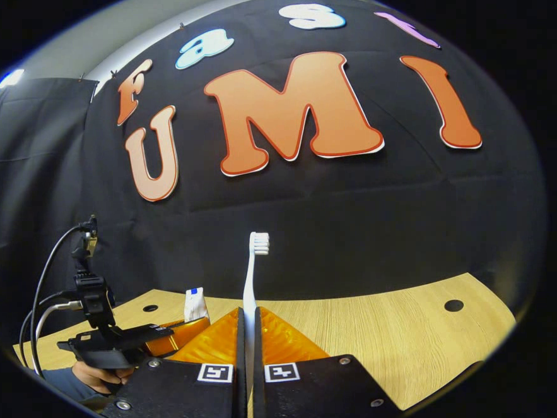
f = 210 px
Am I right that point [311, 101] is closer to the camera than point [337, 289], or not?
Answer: yes
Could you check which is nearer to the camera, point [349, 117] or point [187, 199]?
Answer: point [349, 117]
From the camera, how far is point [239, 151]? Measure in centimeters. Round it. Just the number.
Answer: 43
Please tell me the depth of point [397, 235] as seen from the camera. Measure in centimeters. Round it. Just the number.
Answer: 38
